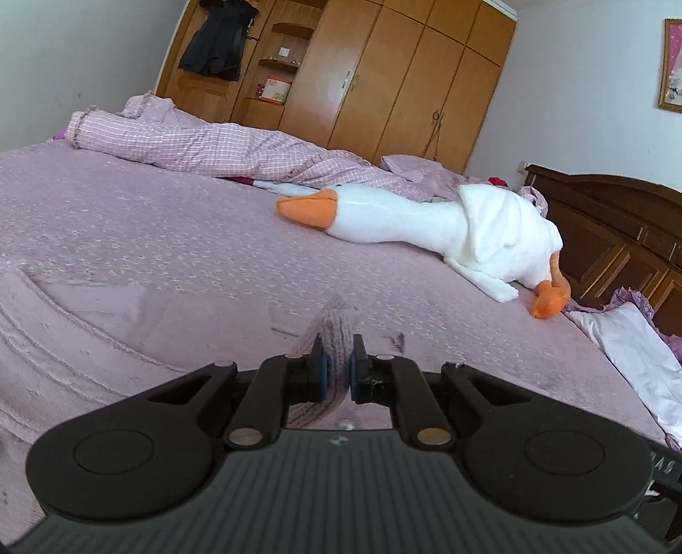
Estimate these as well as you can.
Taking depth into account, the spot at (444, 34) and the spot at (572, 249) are 219.6 centimetres apart.
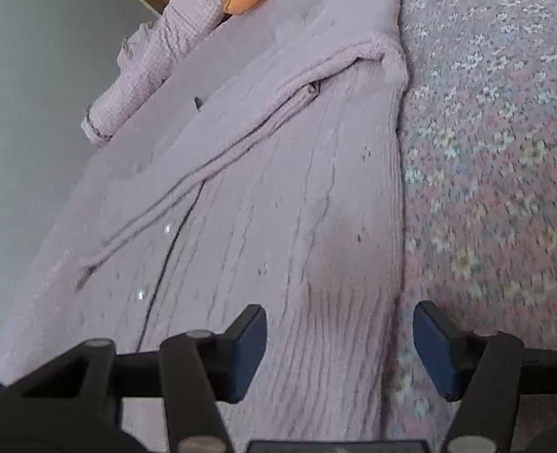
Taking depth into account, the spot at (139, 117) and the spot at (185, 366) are 108.1 centimetres apart.
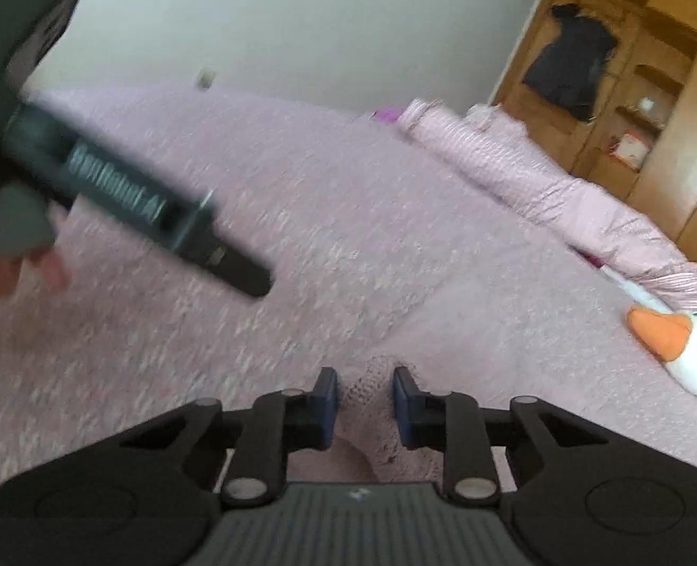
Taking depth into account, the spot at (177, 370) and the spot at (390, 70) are 255.8 centimetres apart.
